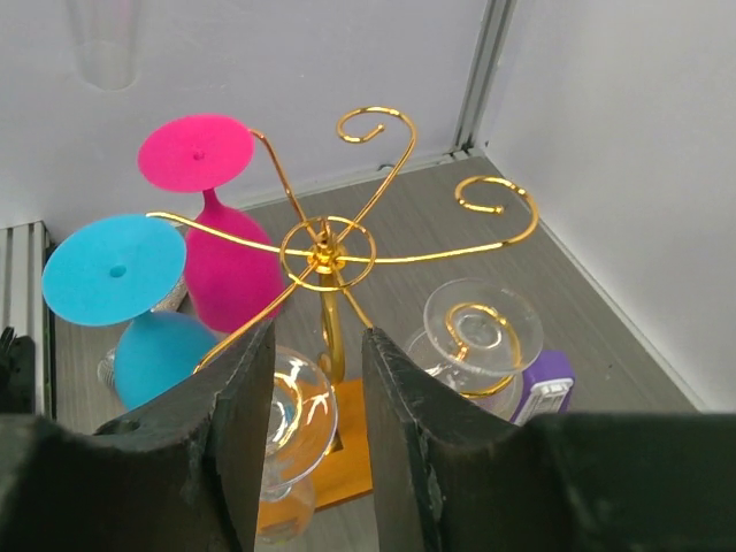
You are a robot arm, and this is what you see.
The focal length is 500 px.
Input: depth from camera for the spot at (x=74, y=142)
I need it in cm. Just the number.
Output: 64.7
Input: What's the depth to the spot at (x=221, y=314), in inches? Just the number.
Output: 15.9
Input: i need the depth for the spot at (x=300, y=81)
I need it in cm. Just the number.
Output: 72.1
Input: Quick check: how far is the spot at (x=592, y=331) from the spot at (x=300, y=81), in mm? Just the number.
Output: 531
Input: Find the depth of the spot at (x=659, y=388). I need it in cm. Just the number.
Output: 62.5
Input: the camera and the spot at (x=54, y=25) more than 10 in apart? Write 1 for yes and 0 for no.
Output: 1
